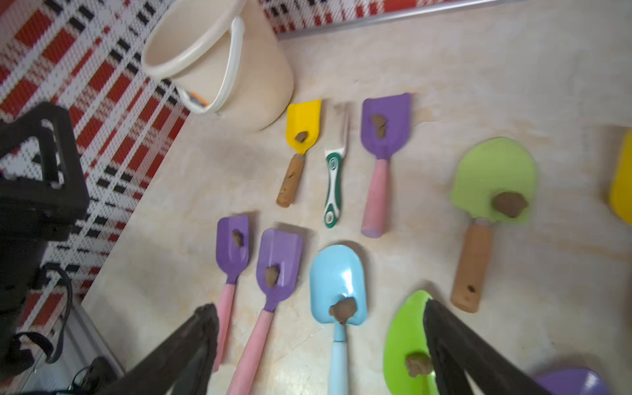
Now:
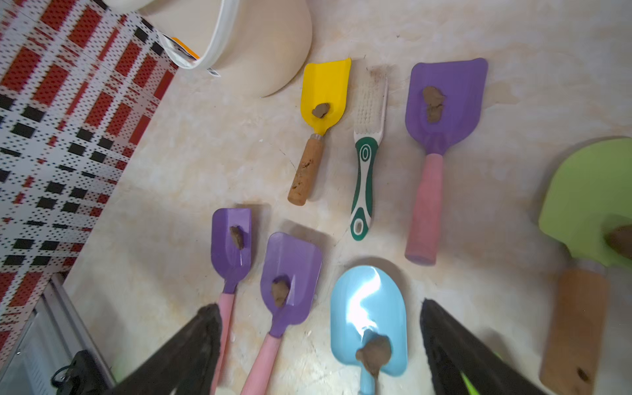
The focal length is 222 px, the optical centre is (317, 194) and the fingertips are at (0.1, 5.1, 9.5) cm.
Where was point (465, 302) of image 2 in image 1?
[407, 263]
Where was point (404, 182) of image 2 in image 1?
[362, 182]
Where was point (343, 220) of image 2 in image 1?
[319, 216]
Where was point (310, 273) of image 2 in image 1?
[294, 258]
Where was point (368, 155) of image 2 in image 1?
[335, 165]
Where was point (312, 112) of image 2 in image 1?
[294, 138]
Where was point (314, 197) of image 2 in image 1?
[297, 201]
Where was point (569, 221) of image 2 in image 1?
[470, 196]
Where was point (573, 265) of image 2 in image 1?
[473, 224]
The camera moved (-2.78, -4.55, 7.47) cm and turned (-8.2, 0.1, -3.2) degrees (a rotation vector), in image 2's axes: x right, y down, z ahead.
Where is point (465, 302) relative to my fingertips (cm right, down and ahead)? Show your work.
Match in image 1: (407, 263)
Lens distortion: small
Without the rotation = (407, 263) rotated by (8.2, -0.1, 3.2) degrees = (400, 234)
Parallax in y = 234 - 302 = -68 px
Pixels from centre = 234 - 194 = 40 px
Depth = (focal length * move down - pixels from centre * move ahead) / parallax = (222 * (-4.55) - 40 * 7.47) / (-68) = (-1010.1 - 298.8) / (-68) = -1308.9 / (-68) = 19.2 cm
Right of the camera ≈ 12.7 cm
Down from the camera ≈ 8.8 cm
From the fingertips = (right, down, depth) - fingertips = (12.7, 8.8, 19.2) - (0.1, 5.1, 9.5) = (12.6, 3.7, 9.7) cm
Is that point where the fingertips would close? no
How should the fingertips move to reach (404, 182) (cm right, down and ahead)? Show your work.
Match in image 1: (362, 182)
Lens distortion: small
Without the rotation = (362, 182) rotated by (8.2, -0.1, 3.2) degrees = (364, 152)
Parallax in x = 364 - 404 = -40 px
Pixels from centre = 364 - 317 = 47 px
Depth = (focal length * move right - pixels from centre * move ahead) / parallax = (222 * (-2.78) - 47 * 7.47) / (-40) = (-617.16 - 351.09) / (-40) = -968.25 / (-40) = 24.2 cm
Right of the camera = (x - centre x) * depth / focal length = (404 - 317) * 24.2 / 222 = 9.5 cm
Down from the camera = (y - centre y) * depth / focal length = (182 - 194) * 24.2 / 222 = -1.3 cm
From the fingertips = (right, down, depth) - fingertips = (9.5, -1.3, 24.2) - (0.1, 5.1, 9.5) = (9.4, -6.4, 14.7) cm
Is that point where the fingertips would close? no
